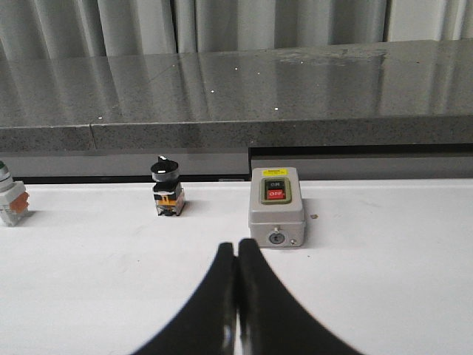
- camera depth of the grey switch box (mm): 385
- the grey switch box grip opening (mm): 57
